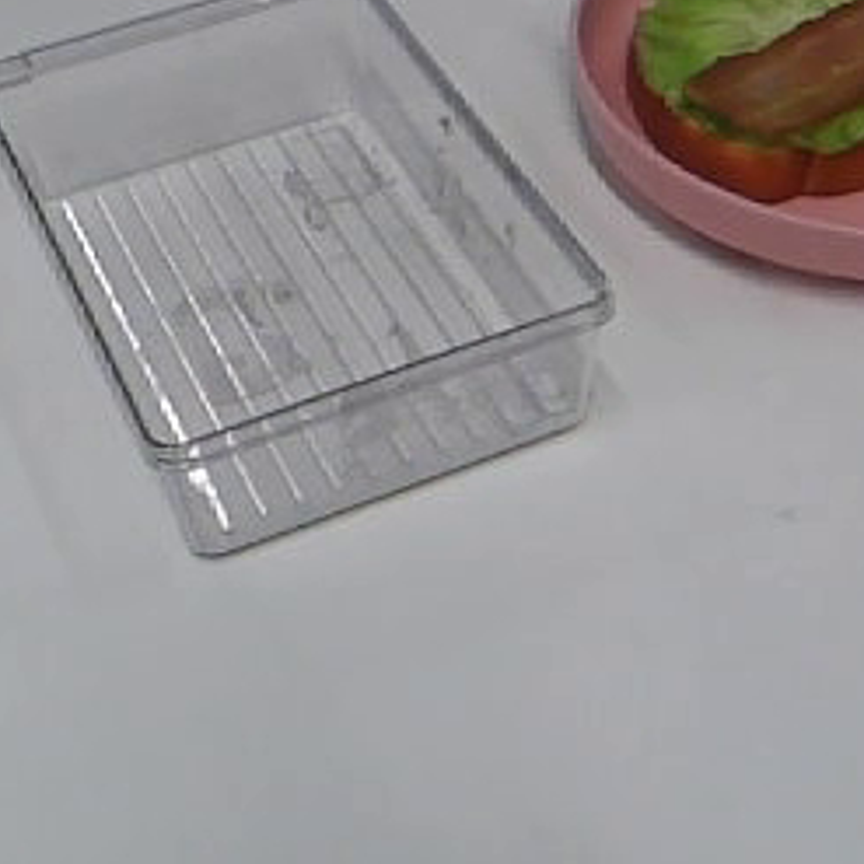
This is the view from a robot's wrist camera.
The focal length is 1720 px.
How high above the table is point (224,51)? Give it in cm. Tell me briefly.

It's 3.4 centimeters up.

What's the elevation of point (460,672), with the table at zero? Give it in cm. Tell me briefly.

It's 0.0 centimeters up.

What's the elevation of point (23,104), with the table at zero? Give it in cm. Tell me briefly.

Its height is 3.6 centimeters.

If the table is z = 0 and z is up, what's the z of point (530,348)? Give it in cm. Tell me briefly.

It's 4.3 centimeters up.

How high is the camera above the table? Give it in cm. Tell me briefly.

It's 35.9 centimeters up.

